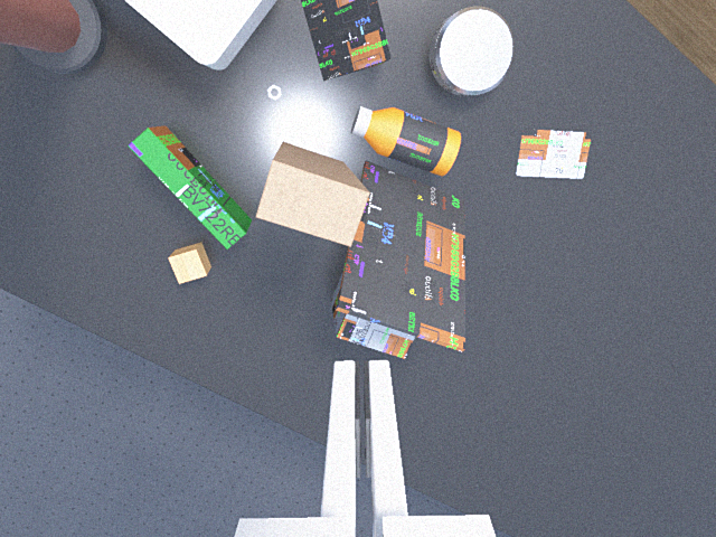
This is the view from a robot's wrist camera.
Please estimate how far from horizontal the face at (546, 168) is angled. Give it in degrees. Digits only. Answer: 0
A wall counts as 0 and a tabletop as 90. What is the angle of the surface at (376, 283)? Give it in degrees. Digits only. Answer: 37
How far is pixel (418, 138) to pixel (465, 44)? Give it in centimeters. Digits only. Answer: 10.5
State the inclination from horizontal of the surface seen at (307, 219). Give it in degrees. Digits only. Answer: 0
